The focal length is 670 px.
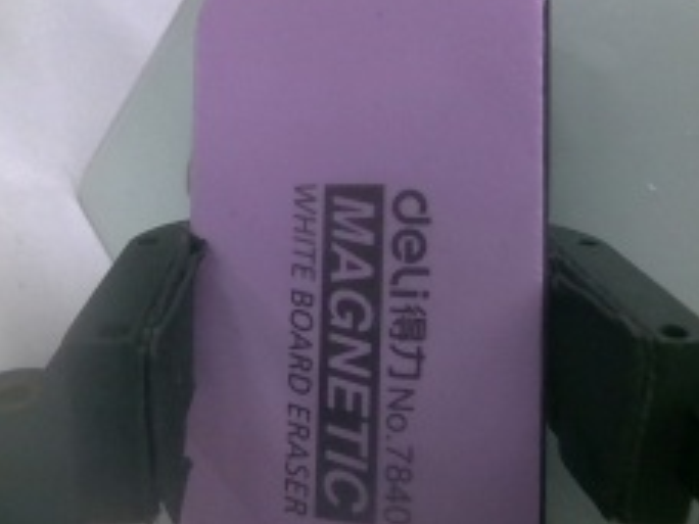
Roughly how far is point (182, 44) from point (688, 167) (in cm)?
11.5

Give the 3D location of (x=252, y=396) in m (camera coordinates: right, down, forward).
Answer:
(-0.012, 0.017, 0.082)

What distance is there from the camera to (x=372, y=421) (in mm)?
78

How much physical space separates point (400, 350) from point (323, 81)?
35 mm

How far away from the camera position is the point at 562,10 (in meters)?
0.11

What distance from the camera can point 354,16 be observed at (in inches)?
3.30

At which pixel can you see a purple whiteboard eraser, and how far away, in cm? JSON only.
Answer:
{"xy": [372, 173], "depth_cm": 8.1}

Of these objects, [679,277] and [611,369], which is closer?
[611,369]

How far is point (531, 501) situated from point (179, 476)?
4.0cm

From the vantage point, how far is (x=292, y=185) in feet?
0.28

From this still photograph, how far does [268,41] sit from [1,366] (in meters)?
0.10

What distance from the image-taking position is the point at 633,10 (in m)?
0.10

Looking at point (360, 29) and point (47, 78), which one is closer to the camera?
point (360, 29)

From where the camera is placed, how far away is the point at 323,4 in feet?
0.28

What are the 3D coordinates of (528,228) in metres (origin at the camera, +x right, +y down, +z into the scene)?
(0.020, -0.004, 0.077)

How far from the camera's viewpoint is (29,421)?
0.194ft

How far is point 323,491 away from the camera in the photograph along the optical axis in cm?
7.9

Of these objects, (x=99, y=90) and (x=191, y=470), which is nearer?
(x=191, y=470)
